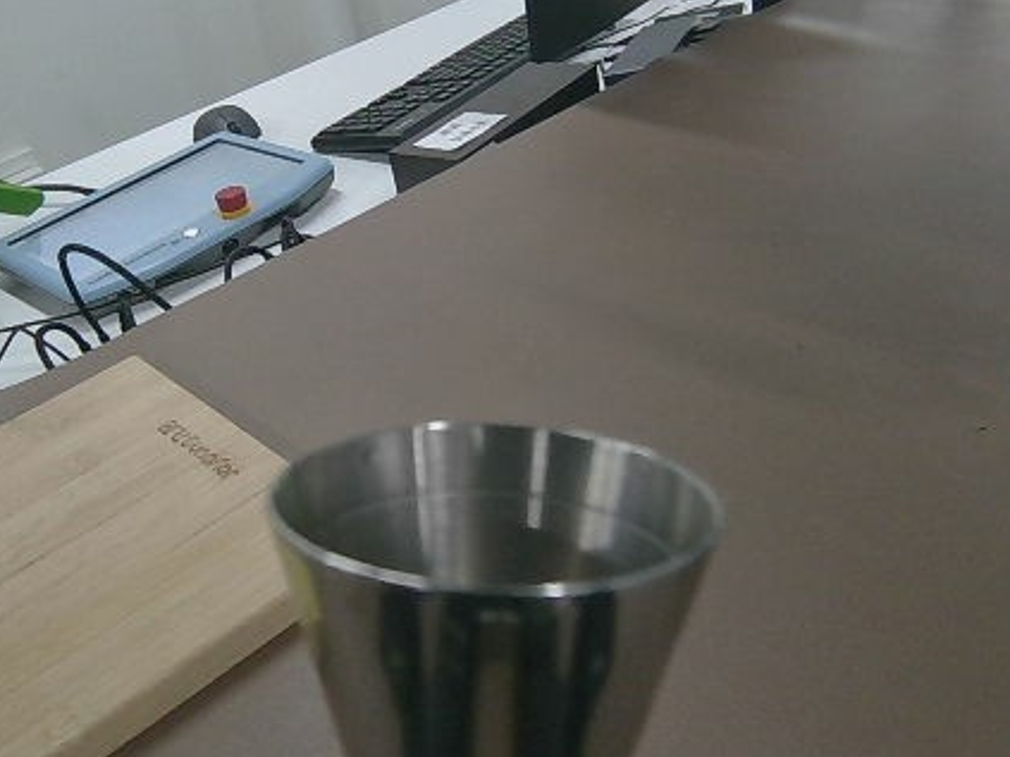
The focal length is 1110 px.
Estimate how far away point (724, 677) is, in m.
0.38
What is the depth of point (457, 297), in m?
0.65
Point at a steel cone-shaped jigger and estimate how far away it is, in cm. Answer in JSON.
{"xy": [509, 612], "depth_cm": 9.6}
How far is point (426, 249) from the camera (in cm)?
71.5
